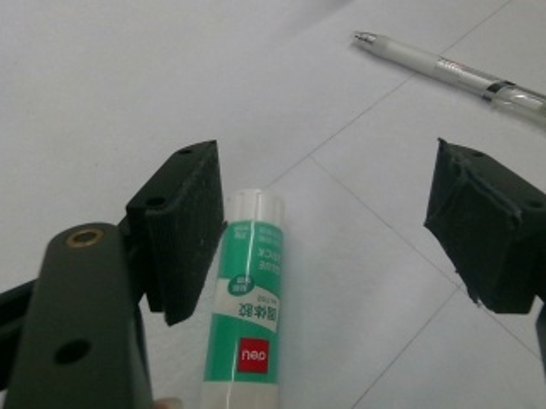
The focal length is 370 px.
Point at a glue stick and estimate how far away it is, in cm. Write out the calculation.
Pixel: (246, 300)
Edges: (215, 298), (280, 300)
Apparent span = sqrt((280 - 215)**2 + (300 - 298)**2) = 65 px
True span ~ 2.3 cm
Depth = focal length * true span / apparent span = 370 * 2.3 / 65 = 13.1 cm
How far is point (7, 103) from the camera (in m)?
0.20
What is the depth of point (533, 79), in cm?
21.2
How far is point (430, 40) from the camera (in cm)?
22.8
